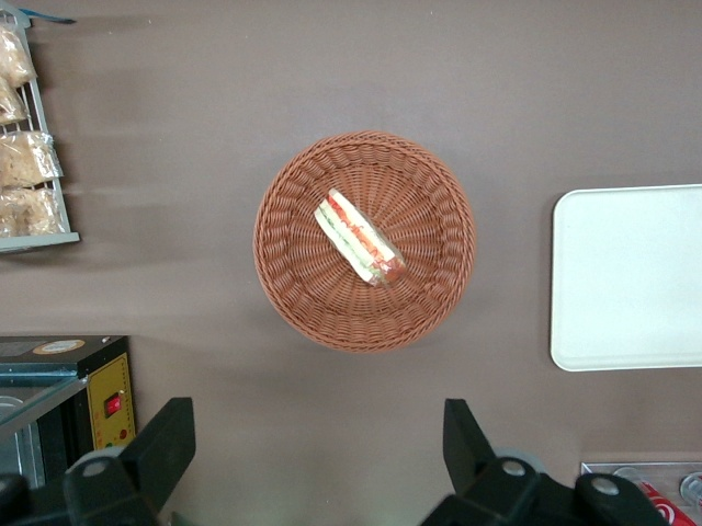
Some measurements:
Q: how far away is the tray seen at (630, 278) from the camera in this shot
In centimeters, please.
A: 61.2 cm
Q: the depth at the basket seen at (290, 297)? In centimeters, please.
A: 60.3 cm
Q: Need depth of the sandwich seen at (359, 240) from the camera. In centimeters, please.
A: 51.6 cm
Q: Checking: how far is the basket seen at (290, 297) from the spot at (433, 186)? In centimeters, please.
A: 25.0 cm
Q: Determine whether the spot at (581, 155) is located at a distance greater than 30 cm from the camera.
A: yes
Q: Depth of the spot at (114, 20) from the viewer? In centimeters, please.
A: 58.6 cm
